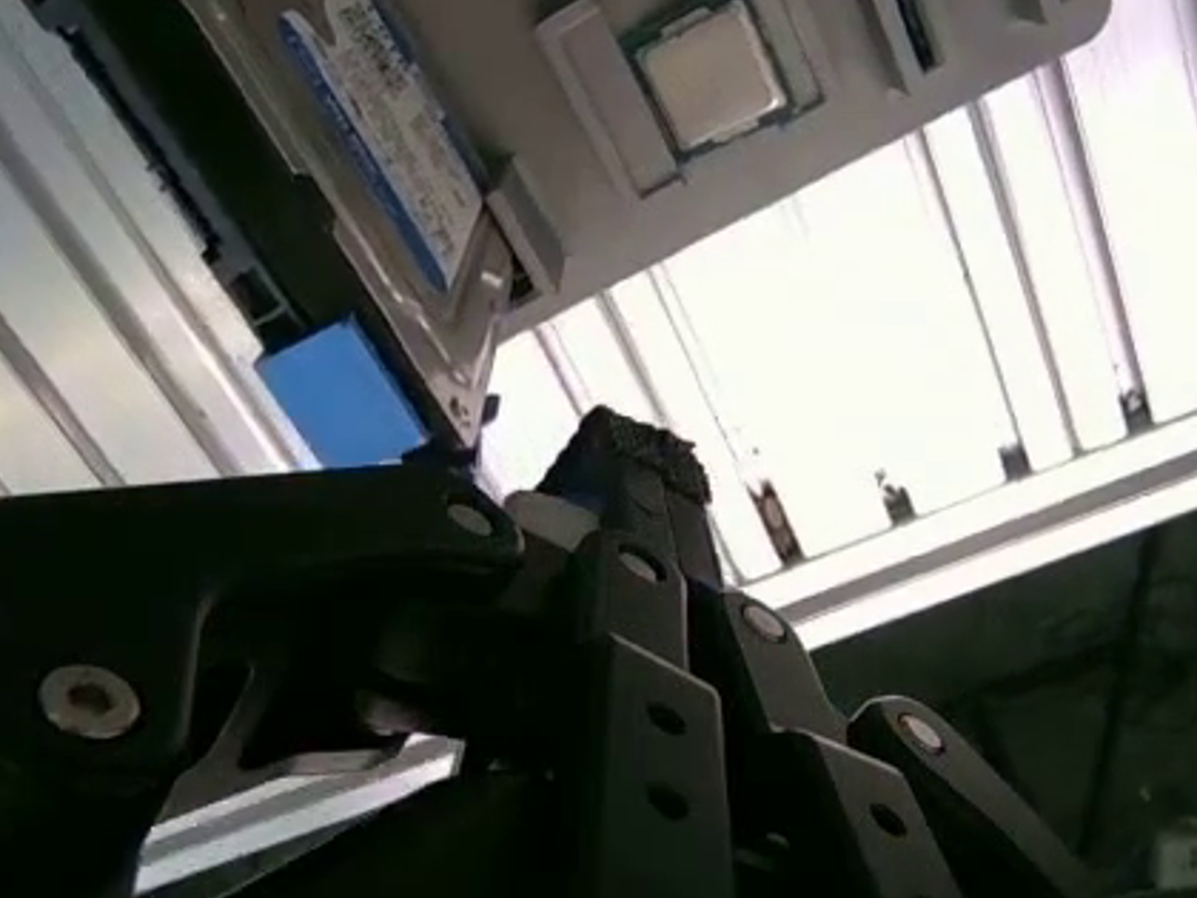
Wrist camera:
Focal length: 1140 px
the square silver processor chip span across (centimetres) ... 3
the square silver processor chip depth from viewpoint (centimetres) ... 30
